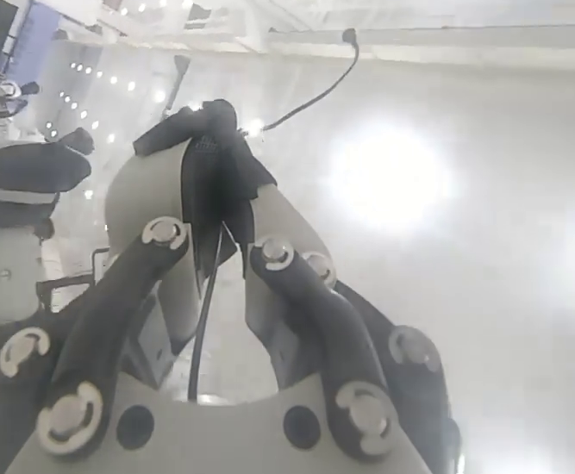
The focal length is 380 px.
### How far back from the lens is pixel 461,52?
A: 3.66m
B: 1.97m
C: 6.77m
A

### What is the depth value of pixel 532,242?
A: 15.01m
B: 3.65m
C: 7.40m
B

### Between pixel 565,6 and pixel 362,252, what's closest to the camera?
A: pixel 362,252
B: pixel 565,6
B

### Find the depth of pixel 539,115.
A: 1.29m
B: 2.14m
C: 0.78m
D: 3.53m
D

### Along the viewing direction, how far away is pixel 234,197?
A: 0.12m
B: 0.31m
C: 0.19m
A

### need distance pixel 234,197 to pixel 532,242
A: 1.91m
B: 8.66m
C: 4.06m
C

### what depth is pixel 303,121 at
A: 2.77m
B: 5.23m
B

